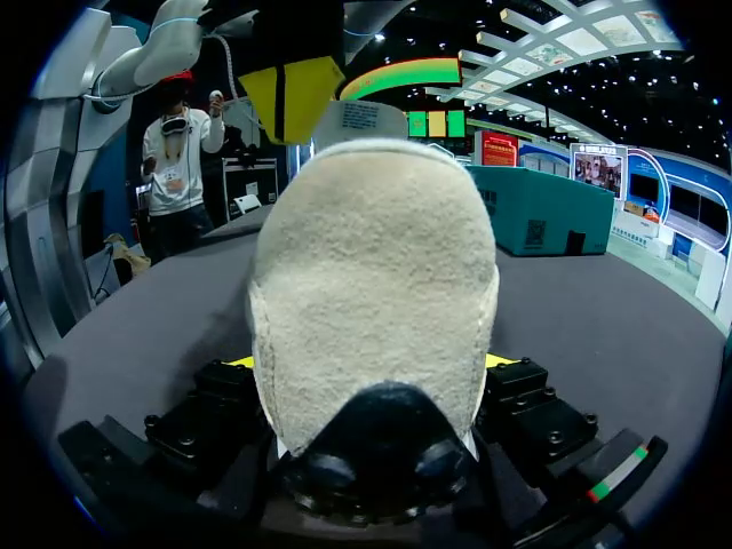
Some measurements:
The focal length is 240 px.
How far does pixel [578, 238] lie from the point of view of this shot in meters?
0.33 m
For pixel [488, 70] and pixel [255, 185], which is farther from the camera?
Pixel [488, 70]
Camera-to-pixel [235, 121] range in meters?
3.78 m
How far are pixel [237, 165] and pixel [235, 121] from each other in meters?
3.26 m
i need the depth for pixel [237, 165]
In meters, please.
1.80 m
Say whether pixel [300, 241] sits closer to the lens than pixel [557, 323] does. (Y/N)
Y
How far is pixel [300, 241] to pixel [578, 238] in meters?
0.48 m
